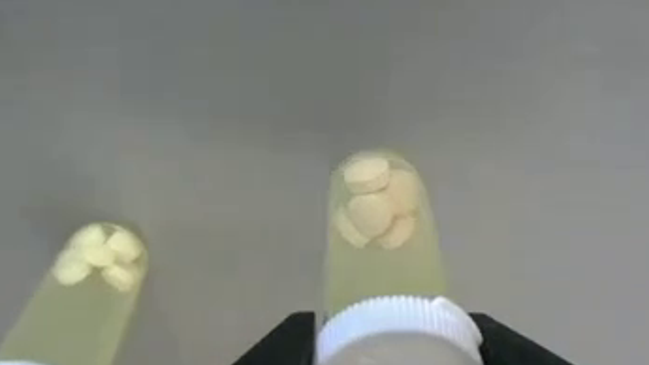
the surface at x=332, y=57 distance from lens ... 14.4 centimetres
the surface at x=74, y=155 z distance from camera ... 15.6 centimetres
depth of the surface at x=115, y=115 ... 15.1 centimetres
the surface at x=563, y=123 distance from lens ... 15.1 centimetres
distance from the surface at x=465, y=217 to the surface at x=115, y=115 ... 9.4 centimetres
